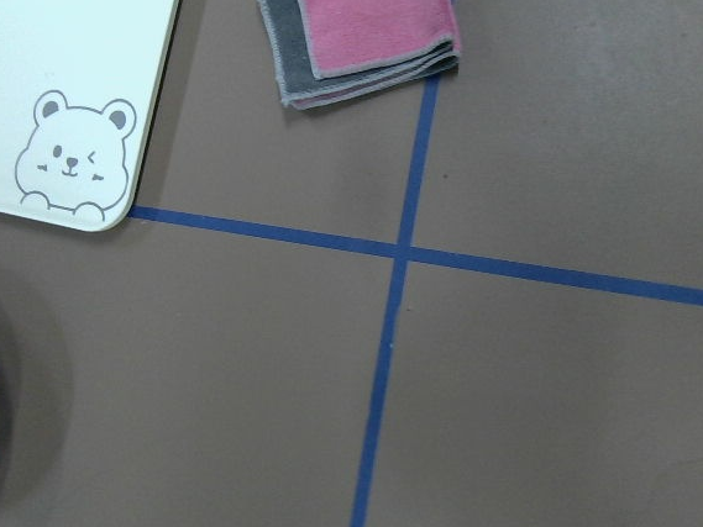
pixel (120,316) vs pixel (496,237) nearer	pixel (496,237)
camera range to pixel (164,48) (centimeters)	43.0
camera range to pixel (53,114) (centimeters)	44.8
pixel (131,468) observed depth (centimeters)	43.2
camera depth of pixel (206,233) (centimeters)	43.7
